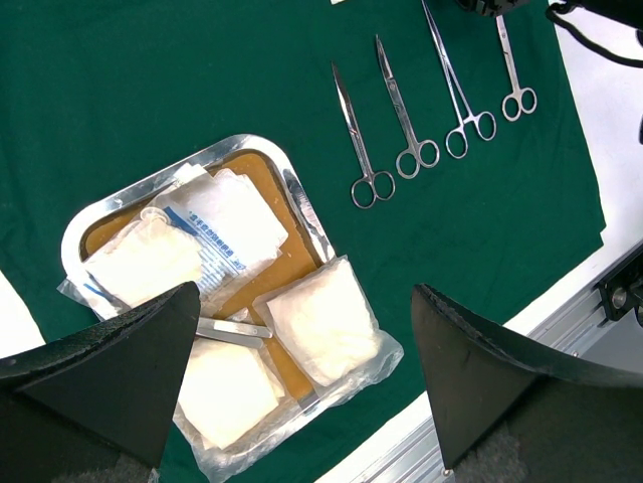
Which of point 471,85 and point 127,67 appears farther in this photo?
point 471,85

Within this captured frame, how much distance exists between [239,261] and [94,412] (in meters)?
0.245

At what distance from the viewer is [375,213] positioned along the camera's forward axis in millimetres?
387

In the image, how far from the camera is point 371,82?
0.369 meters

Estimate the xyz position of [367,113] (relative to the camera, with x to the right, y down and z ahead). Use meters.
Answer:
(0.045, -0.125, 0.371)

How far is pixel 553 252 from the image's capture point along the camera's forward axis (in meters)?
0.489

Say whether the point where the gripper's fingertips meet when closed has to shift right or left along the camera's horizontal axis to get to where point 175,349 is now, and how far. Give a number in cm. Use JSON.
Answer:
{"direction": "left", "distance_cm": 4.1}

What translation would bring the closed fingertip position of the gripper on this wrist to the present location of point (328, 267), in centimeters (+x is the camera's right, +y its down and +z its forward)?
(1.3, 0.2, 20.2)

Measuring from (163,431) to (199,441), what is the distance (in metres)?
0.240

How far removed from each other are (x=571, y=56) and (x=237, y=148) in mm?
420

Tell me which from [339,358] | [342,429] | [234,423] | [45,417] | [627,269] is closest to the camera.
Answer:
[45,417]

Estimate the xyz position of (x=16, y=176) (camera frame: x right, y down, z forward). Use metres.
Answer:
(-0.211, -0.048, 0.271)

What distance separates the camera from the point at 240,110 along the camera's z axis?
1.074 ft

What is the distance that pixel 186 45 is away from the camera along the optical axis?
0.306 metres

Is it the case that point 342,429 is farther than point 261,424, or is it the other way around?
point 342,429

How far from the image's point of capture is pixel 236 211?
31.4 centimetres

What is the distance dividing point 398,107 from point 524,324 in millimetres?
313

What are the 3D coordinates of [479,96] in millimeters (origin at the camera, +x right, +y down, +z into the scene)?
(171, -160, 418)

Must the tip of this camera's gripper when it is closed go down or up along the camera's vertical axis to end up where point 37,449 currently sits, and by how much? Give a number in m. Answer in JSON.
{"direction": "down", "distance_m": 0.017}

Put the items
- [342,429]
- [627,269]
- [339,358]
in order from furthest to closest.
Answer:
[627,269] → [342,429] → [339,358]

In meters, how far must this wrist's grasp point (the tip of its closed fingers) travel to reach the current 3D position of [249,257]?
0.185

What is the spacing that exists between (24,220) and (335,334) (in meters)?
0.254

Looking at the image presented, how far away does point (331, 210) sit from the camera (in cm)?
36.9

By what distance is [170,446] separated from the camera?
0.332 m

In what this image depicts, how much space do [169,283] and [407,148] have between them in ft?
0.836

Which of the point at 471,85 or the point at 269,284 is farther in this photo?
the point at 471,85

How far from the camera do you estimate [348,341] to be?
0.356 metres
